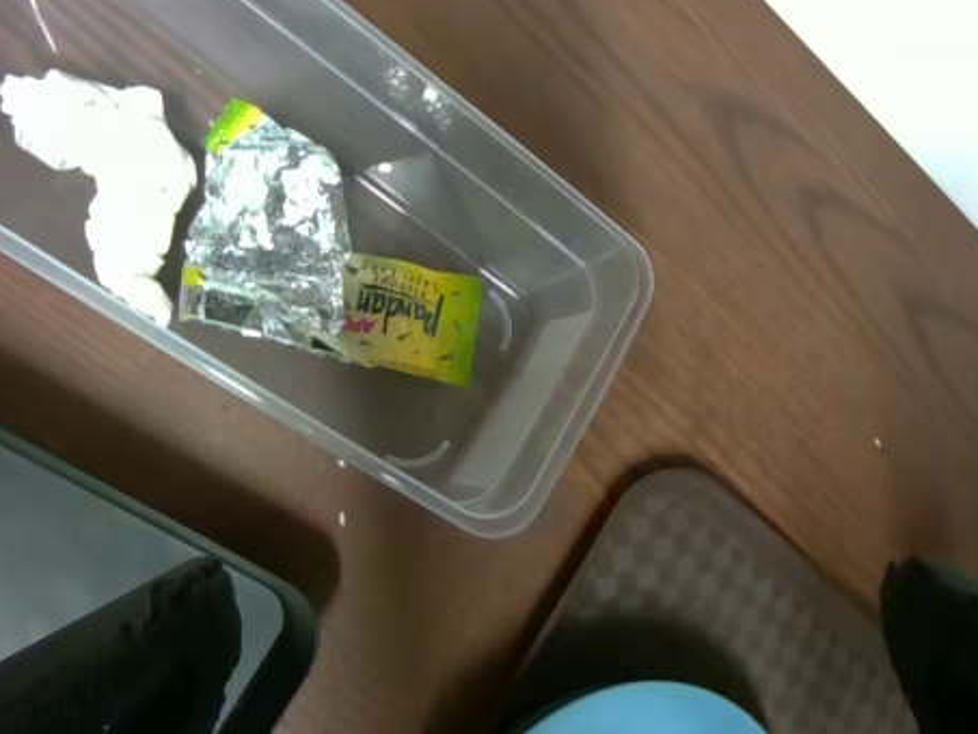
Counting only the direction the gripper points, the white scrap at pixel (87, 126) is ahead of the jaw tips by 8.3 in.
To be aimed dead at the white scrap at pixel (87, 126), I should move in my camera view up.
Straight-line range from the fingertips to the yellow-green packet at pixel (413, 303): 10.0 in.
Compared with the jaws, the white scrap at pixel (87, 126) is off to the left.
